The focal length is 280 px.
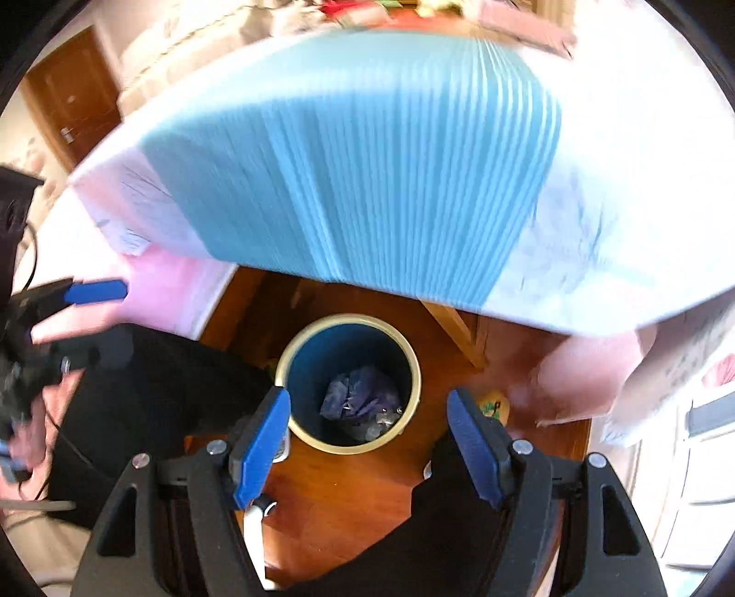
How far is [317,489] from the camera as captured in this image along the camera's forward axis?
1.901ft

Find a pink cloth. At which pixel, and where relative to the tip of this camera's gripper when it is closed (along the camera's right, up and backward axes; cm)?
[174,290], offset (-33.4, 8.1, -26.6)

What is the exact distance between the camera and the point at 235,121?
95 millimetres

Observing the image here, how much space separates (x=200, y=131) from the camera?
0.101 m

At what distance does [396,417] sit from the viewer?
593 millimetres

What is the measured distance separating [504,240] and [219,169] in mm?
153

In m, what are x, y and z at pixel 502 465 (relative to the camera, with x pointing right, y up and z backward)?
(0.039, -0.043, -0.066)

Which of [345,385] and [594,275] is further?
[345,385]

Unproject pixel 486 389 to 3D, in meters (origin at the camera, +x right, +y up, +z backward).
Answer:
(0.295, -0.183, -0.650)

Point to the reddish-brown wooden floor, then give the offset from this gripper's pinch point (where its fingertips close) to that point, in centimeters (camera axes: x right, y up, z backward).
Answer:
(340, 496), offset (-6.9, -39.2, -43.9)

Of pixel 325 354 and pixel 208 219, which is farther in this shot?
pixel 325 354

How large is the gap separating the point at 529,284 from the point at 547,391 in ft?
1.624

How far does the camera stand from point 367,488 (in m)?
0.574

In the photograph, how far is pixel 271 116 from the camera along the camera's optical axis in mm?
91

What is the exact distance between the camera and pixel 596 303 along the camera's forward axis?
0.411 ft

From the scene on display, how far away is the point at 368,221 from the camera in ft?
0.443

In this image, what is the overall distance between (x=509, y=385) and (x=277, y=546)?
73.8 centimetres

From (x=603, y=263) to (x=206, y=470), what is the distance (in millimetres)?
179

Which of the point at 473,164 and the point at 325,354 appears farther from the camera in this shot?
the point at 325,354
